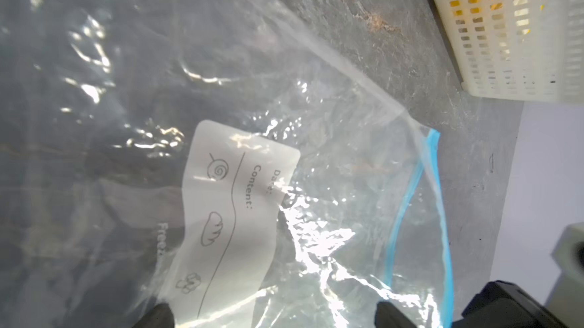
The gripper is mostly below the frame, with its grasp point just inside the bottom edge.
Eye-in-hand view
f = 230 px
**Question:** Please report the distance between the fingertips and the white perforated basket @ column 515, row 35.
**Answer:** About 29.6 centimeters.

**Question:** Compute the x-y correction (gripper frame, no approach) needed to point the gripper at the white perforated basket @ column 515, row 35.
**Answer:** 21.7 centimeters to the right, 11.3 centimeters up.

